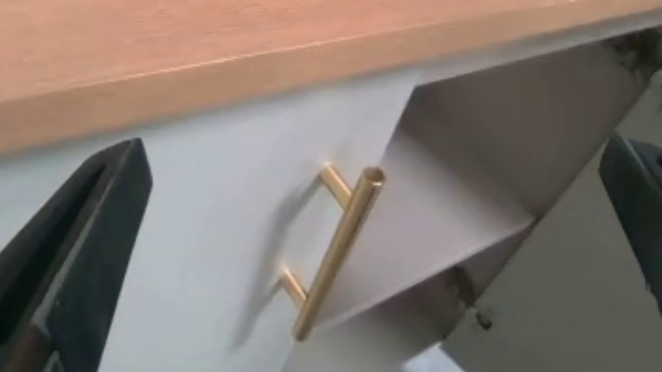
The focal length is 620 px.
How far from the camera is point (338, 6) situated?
0.621 feet

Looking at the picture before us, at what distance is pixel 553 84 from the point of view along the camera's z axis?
657mm

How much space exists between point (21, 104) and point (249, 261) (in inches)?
7.27

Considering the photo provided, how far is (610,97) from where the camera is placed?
1.995ft

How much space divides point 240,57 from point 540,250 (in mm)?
635

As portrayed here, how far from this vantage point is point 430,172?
0.731 m

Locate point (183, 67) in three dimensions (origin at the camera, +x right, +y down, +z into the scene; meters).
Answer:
(-0.035, -0.029, 0.148)

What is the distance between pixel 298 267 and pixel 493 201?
0.438 metres

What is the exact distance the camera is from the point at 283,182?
0.875 ft

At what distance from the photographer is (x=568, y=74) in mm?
639

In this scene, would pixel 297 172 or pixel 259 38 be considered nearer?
pixel 259 38

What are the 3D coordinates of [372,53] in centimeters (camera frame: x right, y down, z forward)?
(1.3, -4.2, 19.3)

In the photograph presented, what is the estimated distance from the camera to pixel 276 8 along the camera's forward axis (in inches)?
7.01

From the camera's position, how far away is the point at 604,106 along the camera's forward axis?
2.016 feet

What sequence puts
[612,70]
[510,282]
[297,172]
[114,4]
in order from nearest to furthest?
1. [114,4]
2. [297,172]
3. [612,70]
4. [510,282]

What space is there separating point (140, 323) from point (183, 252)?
0.050 m

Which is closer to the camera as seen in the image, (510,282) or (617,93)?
(617,93)

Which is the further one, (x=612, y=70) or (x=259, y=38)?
(x=612, y=70)

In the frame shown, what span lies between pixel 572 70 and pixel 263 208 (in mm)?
477

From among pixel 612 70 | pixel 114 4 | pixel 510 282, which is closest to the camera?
pixel 114 4

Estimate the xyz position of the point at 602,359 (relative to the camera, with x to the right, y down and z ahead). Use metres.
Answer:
(0.318, 0.202, 0.713)

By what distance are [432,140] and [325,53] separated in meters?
0.608

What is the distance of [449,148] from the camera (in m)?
0.773
